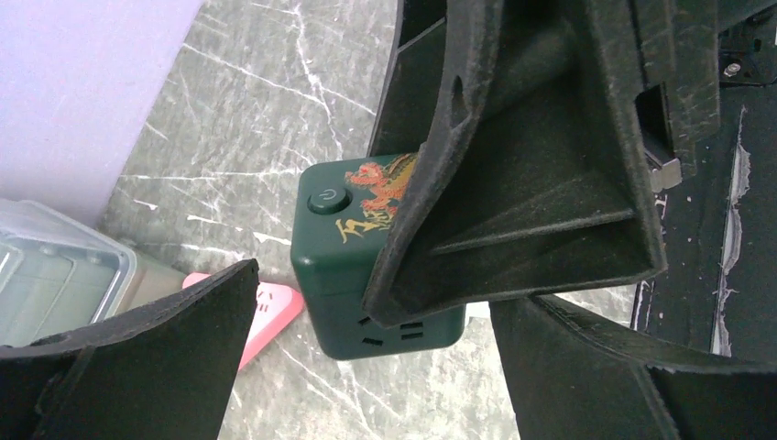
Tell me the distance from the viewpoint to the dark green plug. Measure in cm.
About 13.9 cm
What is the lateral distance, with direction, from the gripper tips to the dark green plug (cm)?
Left by 0.6 cm
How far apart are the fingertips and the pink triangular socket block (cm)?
About 31.4 cm
